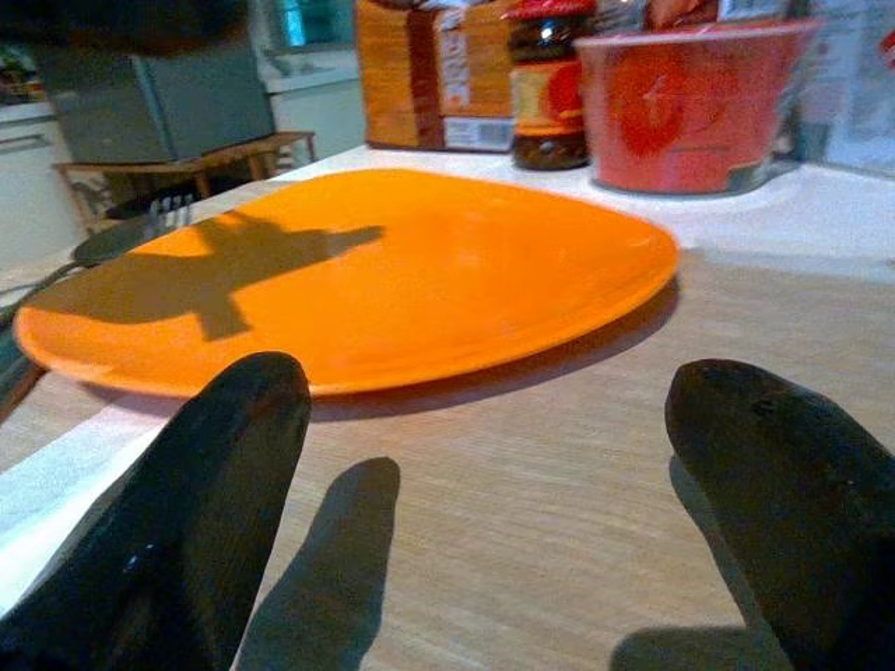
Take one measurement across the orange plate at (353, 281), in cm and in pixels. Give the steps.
Physical size ≈ 23.4 cm
Edge pixels: (15, 324), (673, 242)
Apparent size = sqrt((673 - 15)^2 + (324 - 242)^2) = 663 px
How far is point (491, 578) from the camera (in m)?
0.102
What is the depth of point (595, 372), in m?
0.160
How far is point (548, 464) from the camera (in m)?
0.128
